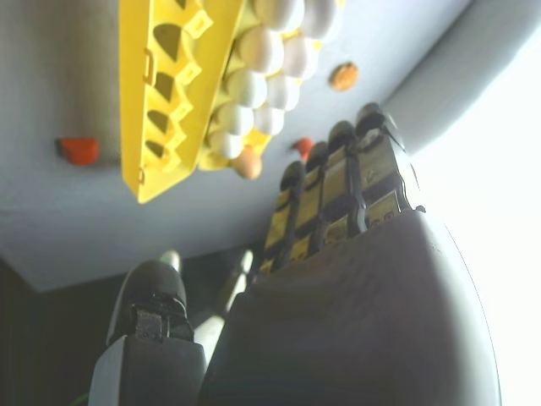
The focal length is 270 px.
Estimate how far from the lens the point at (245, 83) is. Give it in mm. 195 mm
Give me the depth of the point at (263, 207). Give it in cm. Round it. 65 cm
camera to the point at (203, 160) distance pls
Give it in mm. 281 mm
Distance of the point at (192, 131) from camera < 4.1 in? nope
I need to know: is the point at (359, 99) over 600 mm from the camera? nope
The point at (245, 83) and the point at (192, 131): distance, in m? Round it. 0.07 m
